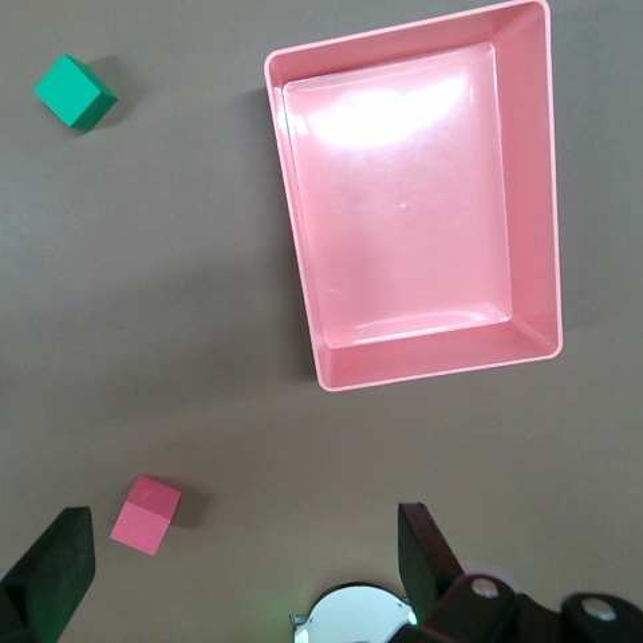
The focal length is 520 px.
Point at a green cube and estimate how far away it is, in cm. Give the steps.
Pixel: (77, 94)
Opposite edges: (57, 114), (93, 73)
Span in the image = sqrt((93 - 57)^2 + (114 - 73)^2) = 55 px
True span: about 5.4 cm
Depth = focal length * true span / span in the image = 520 * 5.4 / 55 = 51.1 cm
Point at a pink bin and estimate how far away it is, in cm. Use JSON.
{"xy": [415, 127], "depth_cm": 54.4}
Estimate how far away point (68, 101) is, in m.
0.51
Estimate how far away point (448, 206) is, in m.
0.57
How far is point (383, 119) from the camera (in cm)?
54.4
